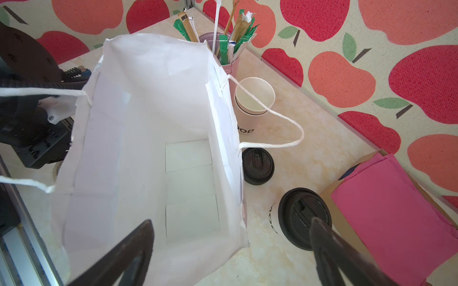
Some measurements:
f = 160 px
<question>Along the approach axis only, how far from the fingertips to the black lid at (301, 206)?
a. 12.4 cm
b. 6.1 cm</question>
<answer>a.</answer>
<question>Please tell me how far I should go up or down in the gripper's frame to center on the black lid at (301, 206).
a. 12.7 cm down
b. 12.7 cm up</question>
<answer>a.</answer>
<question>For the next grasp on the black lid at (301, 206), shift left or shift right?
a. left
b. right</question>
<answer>b.</answer>
